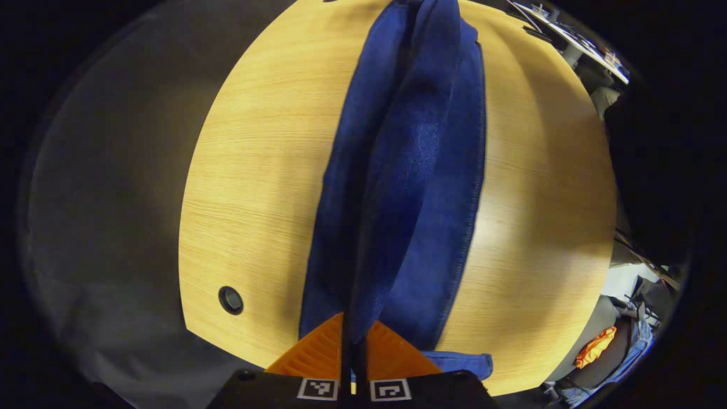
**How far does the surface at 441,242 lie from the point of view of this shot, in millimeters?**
It's about 228 millimeters away.

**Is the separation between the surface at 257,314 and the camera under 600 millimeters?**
yes

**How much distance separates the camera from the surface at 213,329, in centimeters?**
27.3 centimeters, roughly.

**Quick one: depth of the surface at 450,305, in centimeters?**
Roughly 21.8 centimeters.

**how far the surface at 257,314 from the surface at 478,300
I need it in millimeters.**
The distance is about 297 millimeters.

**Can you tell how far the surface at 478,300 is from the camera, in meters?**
About 0.215 meters from the camera.

